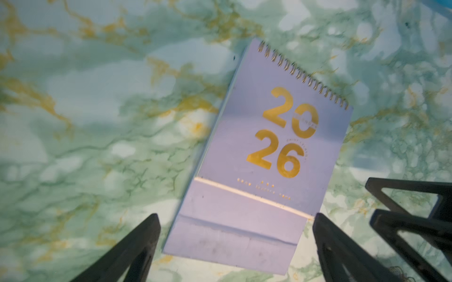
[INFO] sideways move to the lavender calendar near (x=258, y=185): 1.1 in to the right
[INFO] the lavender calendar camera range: 7.0 in
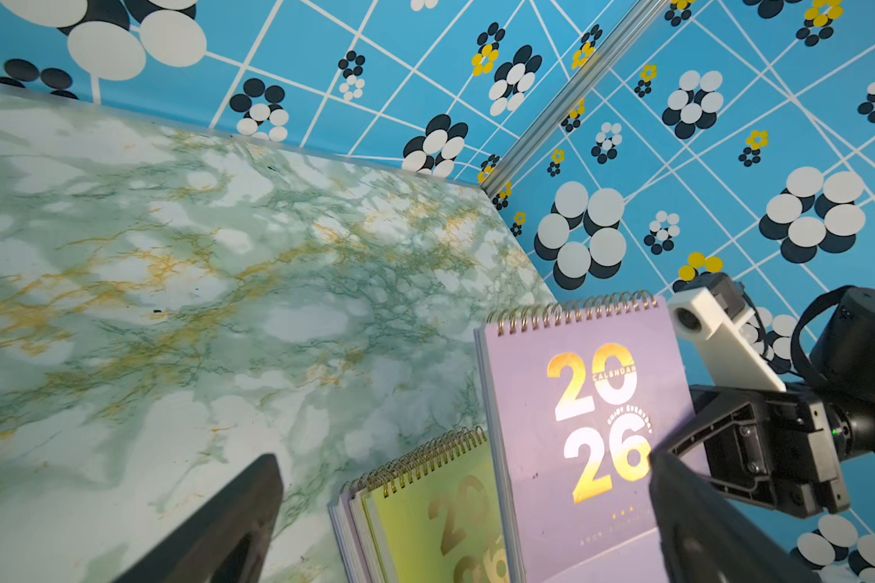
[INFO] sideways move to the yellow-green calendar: 1.3 in to the left
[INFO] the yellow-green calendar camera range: 11.1 in
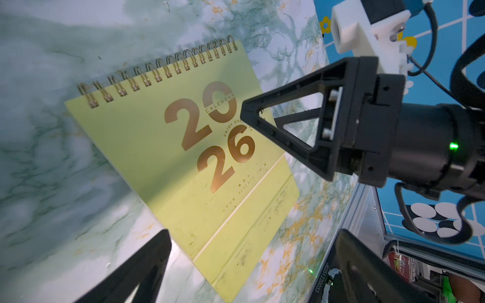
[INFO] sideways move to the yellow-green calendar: 1.5 in to the left
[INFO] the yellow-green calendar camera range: 6.4 in
